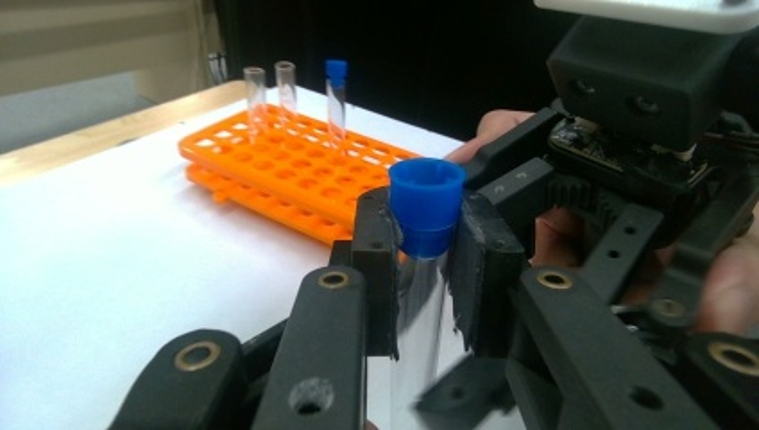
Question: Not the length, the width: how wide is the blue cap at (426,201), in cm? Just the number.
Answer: 1.7

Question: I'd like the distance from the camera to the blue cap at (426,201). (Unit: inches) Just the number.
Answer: 3.7

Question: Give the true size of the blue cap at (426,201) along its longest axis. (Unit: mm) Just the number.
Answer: 27

